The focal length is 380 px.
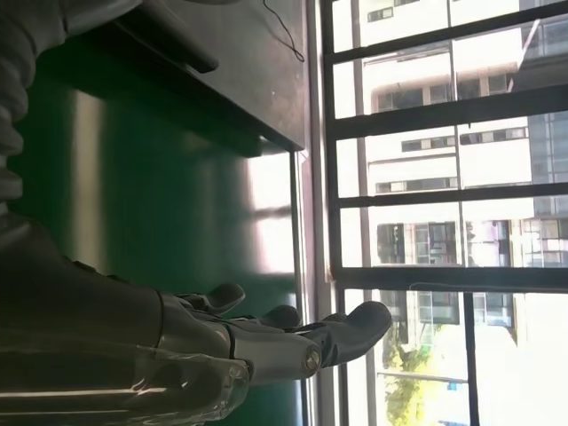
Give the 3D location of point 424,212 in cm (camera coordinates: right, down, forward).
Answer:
(83.2, -0.2, 225.8)

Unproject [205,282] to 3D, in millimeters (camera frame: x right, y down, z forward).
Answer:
(-102, 91, 498)

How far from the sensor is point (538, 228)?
6.672 ft

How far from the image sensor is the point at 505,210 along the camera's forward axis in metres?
2.096

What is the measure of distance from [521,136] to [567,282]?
2.623 feet

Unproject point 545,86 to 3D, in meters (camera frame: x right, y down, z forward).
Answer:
(1.383, -0.669, 2.012)

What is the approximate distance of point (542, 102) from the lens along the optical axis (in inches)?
79.51

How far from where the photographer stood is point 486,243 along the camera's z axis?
212.7 centimetres

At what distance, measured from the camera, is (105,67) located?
1.187ft

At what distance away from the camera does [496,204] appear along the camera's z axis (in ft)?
6.934

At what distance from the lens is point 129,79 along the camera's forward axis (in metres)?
0.388

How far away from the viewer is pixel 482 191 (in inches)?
84.31

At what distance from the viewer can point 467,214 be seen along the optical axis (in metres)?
2.170
